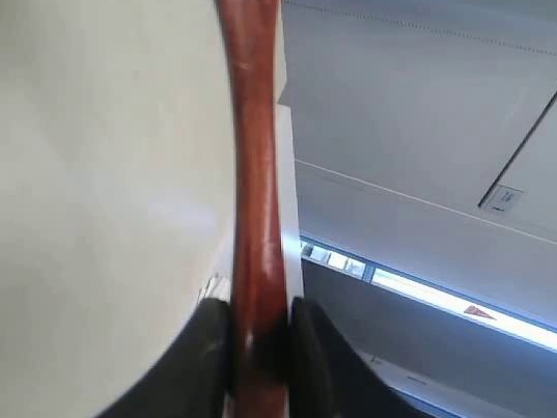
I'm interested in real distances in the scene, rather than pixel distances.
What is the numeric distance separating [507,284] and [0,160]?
6.210ft

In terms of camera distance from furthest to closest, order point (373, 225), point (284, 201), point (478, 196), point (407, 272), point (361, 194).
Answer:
point (407, 272), point (373, 225), point (361, 194), point (478, 196), point (284, 201)

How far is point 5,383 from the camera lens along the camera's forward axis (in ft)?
0.89

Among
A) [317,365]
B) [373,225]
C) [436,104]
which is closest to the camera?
[317,365]

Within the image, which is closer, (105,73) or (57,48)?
(57,48)

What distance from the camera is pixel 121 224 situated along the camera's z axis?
336 millimetres

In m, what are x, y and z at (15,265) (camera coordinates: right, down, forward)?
(-0.129, 0.027, 0.249)

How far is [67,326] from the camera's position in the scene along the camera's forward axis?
0.31 metres

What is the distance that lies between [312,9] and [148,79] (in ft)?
2.51

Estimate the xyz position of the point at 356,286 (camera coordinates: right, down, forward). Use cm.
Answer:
(36.2, 36.2, 240.4)

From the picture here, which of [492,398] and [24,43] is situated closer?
[24,43]

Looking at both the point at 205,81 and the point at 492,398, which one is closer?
the point at 205,81

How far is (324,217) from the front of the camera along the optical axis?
1.90 metres

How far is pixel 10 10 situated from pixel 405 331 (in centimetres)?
266.7

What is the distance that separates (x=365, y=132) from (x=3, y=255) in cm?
116.1

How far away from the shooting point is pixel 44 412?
0.32 meters

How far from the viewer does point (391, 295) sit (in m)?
2.34

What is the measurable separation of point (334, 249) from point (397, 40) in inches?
49.82

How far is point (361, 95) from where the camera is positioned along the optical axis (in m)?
1.20

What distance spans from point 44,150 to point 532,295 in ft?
6.33

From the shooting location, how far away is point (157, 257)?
405 mm

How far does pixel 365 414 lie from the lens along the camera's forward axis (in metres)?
0.07

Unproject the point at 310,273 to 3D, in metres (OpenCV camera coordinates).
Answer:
(0.155, 0.310, 2.480)
